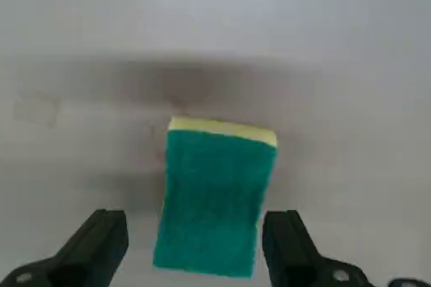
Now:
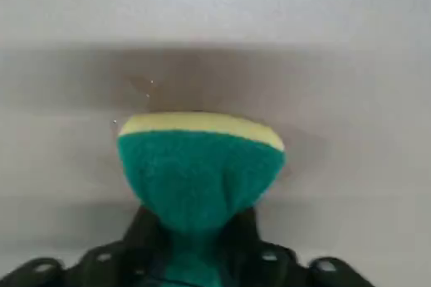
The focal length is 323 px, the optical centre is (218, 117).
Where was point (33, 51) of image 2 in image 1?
[100, 67]
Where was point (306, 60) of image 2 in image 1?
[295, 78]
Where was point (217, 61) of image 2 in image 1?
[231, 78]
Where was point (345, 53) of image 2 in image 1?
[323, 74]
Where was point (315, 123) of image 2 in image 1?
[302, 124]
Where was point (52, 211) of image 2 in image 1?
[105, 185]
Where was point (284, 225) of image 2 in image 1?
[277, 200]
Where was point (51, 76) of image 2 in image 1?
[112, 86]
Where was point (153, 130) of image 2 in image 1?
[187, 126]
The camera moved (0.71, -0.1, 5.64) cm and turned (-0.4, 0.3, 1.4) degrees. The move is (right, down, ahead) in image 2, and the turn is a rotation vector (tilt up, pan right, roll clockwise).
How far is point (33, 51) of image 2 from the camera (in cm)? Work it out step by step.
Match in image 1: (100, 67)
Lens distortion: small
Corrected for the turn = (100, 67) rotated by (0.4, -0.3, -1.4) degrees = (97, 68)
Disparity in x = 97 - 33 = 64 px
Pixels from centre = 97 - 218 = -121 px
Depth = (focal length * move right - pixels from centre * move ahead) / disparity = (323 * 0.71 - (-121) * 5.64) / 64 = (229.33 - (-682.44)) / 64 = 911.77 / 64 = 14.2 cm
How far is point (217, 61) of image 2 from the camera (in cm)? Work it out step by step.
Match in image 1: (231, 78)
Lens distortion: small
Corrected for the turn = (231, 78) rotated by (0.4, -0.3, -1.4) degrees = (228, 75)
Disparity in y = 75 - 61 = 14 px
Pixels from centre = 75 - 117 = -42 px
Depth = (focal length * move down - pixels from centre * move ahead) / disparity = (323 * (-0.1) - (-42) * 5.64) / 14 = (-32.3 - (-236.88)) / 14 = 204.58 / 14 = 14.6 cm
